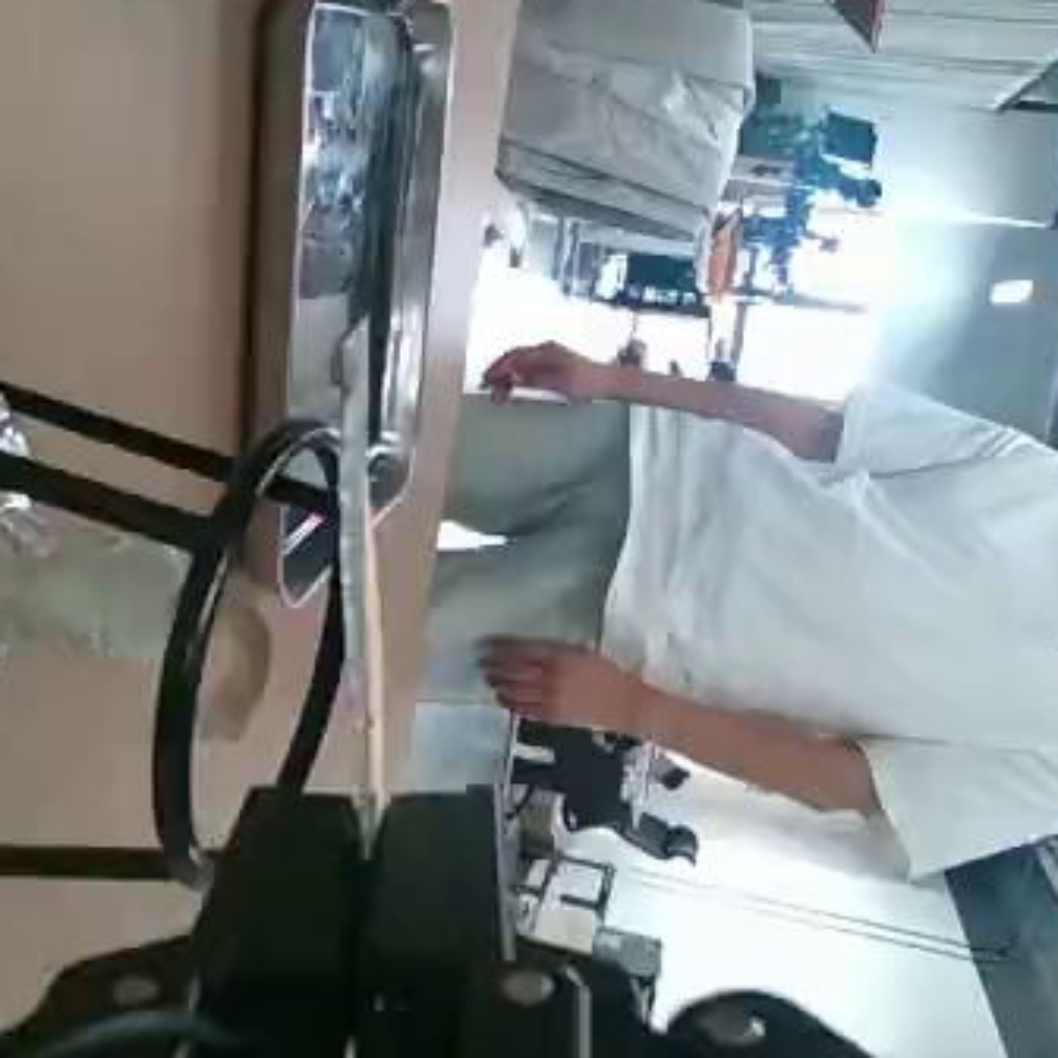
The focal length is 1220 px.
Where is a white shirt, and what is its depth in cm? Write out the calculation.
Location: (905, 596)
Edges: (796, 720), (1006, 429)
Span in the image = √((1006 - 796)² + (720 - 429)²) = 359 px
Physical span ≈ 37.0 cm
Depth = focal length · physical span / span in the image = 1220 · 37.0 / 359 = 125.7 cm
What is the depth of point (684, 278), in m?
5.75
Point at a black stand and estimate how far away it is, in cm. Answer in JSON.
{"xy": [212, 536], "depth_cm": 17.7}
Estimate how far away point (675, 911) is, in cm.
560.3
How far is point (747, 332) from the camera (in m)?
5.88
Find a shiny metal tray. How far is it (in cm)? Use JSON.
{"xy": [360, 48], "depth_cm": 56.0}
